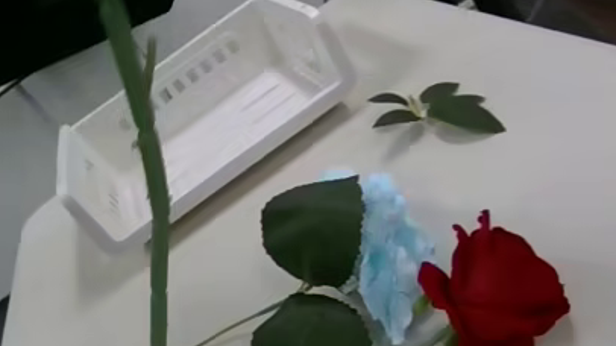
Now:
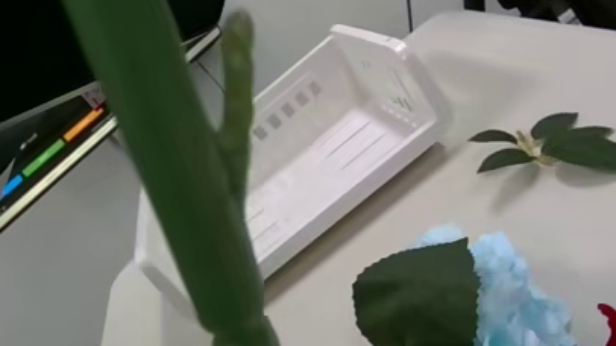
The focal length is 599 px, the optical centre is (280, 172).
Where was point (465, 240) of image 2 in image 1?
[356, 177]
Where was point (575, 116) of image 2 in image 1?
[457, 85]
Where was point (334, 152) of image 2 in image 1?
[248, 107]
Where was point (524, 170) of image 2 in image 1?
[411, 128]
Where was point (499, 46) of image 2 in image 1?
[401, 21]
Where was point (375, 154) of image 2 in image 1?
[285, 110]
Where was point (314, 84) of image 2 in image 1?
[233, 42]
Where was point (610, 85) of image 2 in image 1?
[487, 62]
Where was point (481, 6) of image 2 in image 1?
out of view
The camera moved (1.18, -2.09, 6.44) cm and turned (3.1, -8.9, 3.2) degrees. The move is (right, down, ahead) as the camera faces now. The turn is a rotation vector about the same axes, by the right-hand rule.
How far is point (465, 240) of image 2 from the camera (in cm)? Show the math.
Match in image 1: (356, 177)
Lens distortion: small
Corrected for the turn = (356, 177) rotated by (-3.1, 8.9, -3.2) degrees = (455, 203)
Disparity in y = 203 - 240 = -37 px
Pixels from centre = 203 - 172 = 31 px
Depth = (focal length * move down - pixels from centre * move ahead) / disparity = (599 * (-2.09) - 31 * 6.44) / (-37) = (-1251.91 - 199.64) / (-37) = -1451.55 / (-37) = 39.2 cm
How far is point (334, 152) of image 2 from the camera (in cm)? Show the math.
Match in image 1: (248, 107)
Lens distortion: small
Corrected for the turn = (248, 107) rotated by (-3.1, 8.9, -3.2) degrees = (339, 139)
Disparity in y = 139 - 152 = -13 px
Pixels from centre = 139 - 172 = -33 px
Depth = (focal length * move down - pixels from centre * move ahead) / disparity = (599 * (-2.09) - (-33) * 6.44) / (-13) = (-1251.91 - (-212.52)) / (-13) = -1039.39 / (-13) = 80.0 cm
